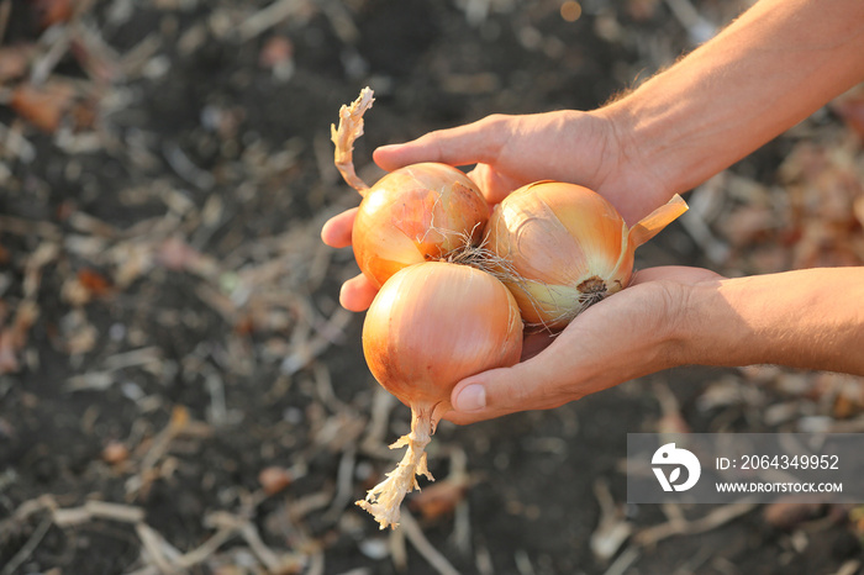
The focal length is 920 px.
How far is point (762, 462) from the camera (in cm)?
61.5
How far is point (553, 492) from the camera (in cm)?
60.8
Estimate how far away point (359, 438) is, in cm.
63.4
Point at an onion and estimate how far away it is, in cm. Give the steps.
Location: (433, 355)
Endpoints: (377, 518), (463, 267)
Span in pixels = sqrt((463 - 377)^2 + (518 - 267)^2) = 265 px
Actual span: about 13.0 cm
Distance = focal length * actual span / span in pixels = 920 * 13.0 / 265 = 45.1 cm
